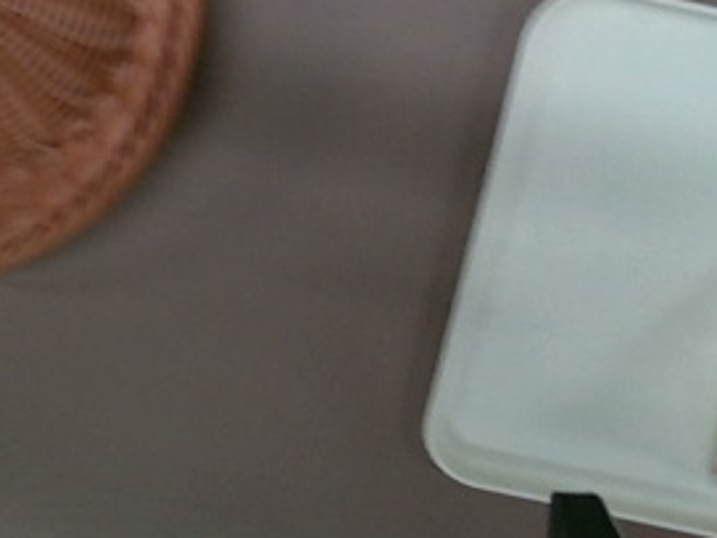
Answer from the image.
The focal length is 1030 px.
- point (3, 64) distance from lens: 47.9 centimetres.
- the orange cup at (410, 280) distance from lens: Not found.
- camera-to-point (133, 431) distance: 56.2 centimetres.
